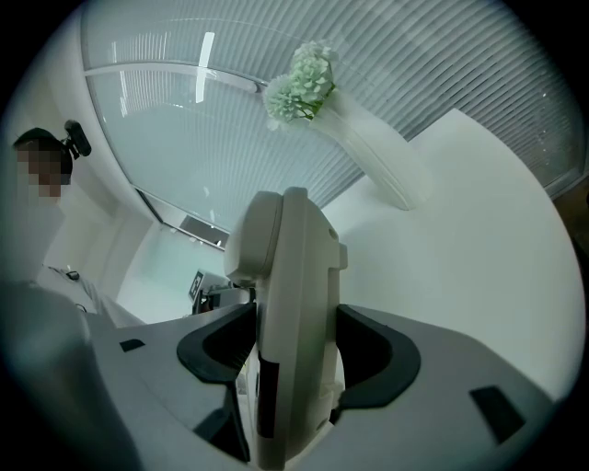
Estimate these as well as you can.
The distance between the lens and the surface at (198,255) is 169.5 centimetres.
Going straight from the surface at (350,253) to the surface at (324,151) covers 33.2 centimetres.
In camera coordinates, the surface at (350,253) has a depth of 32.6 centimetres.
From the lens, the surface at (324,119) is about 14.3 centimetres away.
From where the picture was taken, the surface at (292,281) is about 7.4 centimetres away.
Looking through the camera, the surface at (324,151) is about 41.0 centimetres away.
